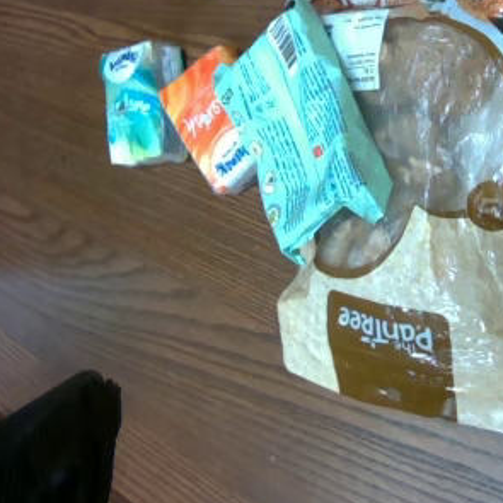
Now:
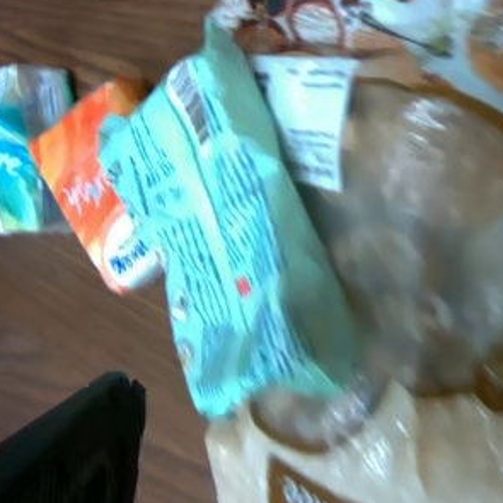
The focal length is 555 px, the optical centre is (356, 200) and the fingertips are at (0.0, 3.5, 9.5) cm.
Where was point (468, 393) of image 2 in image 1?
[464, 217]
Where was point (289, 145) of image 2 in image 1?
[345, 66]
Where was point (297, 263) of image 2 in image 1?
[353, 130]
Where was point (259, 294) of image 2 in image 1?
[329, 151]
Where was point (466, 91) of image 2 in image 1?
[456, 19]
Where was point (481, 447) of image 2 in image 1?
[474, 253]
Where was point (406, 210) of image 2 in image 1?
[422, 94]
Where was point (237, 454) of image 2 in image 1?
[303, 301]
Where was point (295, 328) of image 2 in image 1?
[353, 166]
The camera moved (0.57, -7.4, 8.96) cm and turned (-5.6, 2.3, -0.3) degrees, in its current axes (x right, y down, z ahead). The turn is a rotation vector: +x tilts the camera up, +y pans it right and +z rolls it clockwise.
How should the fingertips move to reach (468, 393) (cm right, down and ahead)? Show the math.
Match in image 1: (464, 217)
Lens distortion: small
Without the rotation = (464, 217) rotated by (5.6, -2.3, 0.3) degrees = (441, 163)
Shift in y = 163 - 393 = -230 px
Pixels from centre = 163 - 200 = -37 px
Depth = (focal length × move down - pixels from centre × move ahead) / shift = (555 × (-7.4) - (-37) × 8.96) / (-230) = (-4107 - (-331.52)) / (-230) = -3775.48 / (-230) = 16.4 cm
Right of the camera = (x - centre x) × depth / focal length = (468 - 356) × 16.4 / 555 = 3.3 cm
Down from the camera = (y - centre y) × depth / focal length = (393 - 200) × 16.4 / 555 = 5.7 cm
Offset = (right, down, depth) - fingertips = (3.3, 5.7, 16.4) - (0.0, 3.5, 9.5) = (3.3, 2.2, 6.9) cm
Would the fingertips close on that exact spot? no
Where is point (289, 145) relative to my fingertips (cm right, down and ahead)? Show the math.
Match in image 1: (345, 66)
Lens distortion: small
Without the rotation = (345, 66) rotated by (5.6, -2.3, 0.3) degrees = (323, 7)
Shift in y = 7 - 145 = -138 px
Pixels from centre = 7 - 200 = -193 px
Depth = (focal length × move down - pixels from centre × move ahead) / shift = (555 × (-7.4) - (-193) × 8.96) / (-138) = (-4107 - (-1729.28)) / (-138) = -2377.72 / (-138) = 17.2 cm
Right of the camera = (x - centre x) × depth / focal length = (289 - 356) × 17.2 / 555 = -2.1 cm
Down from the camera = (y - centre y) × depth / focal length = (145 - 200) × 17.2 / 555 = -1.7 cm
Offset = (right, down, depth) - fingertips = (-2.1, -1.7, 17.2) - (0.0, 3.5, 9.5) = (-2.1, -5.2, 7.7) cm
Would the fingertips close on that exact spot? no
